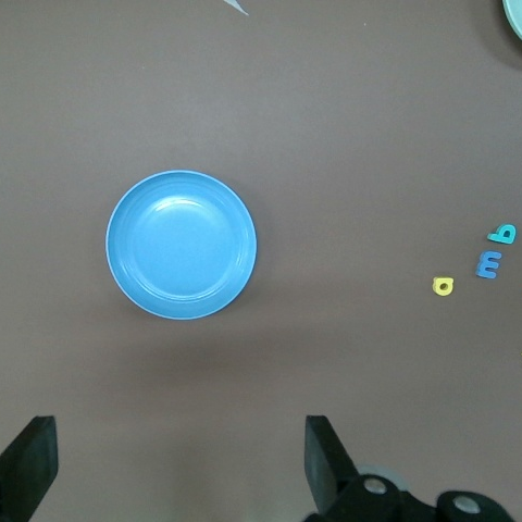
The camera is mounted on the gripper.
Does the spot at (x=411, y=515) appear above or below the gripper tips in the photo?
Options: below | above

below

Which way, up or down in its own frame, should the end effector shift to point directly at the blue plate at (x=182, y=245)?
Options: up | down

up

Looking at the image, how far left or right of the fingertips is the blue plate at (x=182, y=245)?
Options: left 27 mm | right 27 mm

left 27 mm

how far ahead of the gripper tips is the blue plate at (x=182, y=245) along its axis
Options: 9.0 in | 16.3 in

16.3 in

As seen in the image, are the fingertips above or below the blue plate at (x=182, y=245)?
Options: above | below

below

